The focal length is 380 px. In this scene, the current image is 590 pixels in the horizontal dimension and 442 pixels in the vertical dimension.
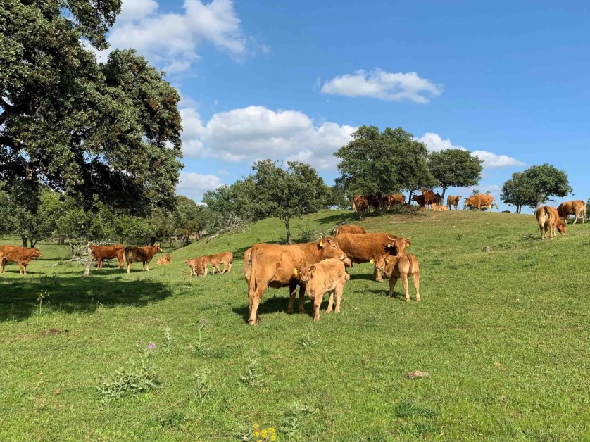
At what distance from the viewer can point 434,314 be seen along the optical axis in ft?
38.7

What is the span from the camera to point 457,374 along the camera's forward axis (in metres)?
7.11

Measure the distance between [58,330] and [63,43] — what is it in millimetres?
8784

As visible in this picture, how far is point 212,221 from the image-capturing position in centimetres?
7247

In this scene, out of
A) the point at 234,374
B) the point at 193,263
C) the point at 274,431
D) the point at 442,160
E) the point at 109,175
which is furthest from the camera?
the point at 442,160

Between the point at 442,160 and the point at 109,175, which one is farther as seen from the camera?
the point at 442,160

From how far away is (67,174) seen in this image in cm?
1276

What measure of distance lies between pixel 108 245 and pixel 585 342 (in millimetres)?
37240

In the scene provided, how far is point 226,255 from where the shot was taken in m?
28.8

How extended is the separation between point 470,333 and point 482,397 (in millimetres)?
3887

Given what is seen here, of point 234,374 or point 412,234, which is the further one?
point 412,234

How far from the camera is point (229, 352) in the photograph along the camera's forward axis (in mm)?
9320

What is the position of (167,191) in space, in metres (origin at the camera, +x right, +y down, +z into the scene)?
(-5.48, -1.27, 16.77)

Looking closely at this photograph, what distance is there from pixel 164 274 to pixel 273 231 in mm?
20004

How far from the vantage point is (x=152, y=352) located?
31.6ft

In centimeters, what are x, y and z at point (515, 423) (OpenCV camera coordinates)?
(317, 291, 525)

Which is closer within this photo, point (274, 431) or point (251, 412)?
point (274, 431)

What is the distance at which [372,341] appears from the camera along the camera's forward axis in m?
9.55

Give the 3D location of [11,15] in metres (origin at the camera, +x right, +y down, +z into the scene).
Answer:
(-7.76, -5.67, 10.87)

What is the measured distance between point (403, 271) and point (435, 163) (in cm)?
5209

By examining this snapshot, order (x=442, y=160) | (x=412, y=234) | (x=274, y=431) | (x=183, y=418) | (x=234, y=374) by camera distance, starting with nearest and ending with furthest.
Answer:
(x=274, y=431), (x=183, y=418), (x=234, y=374), (x=412, y=234), (x=442, y=160)

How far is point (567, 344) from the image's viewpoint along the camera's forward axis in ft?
27.0

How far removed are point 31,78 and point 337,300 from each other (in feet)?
37.6
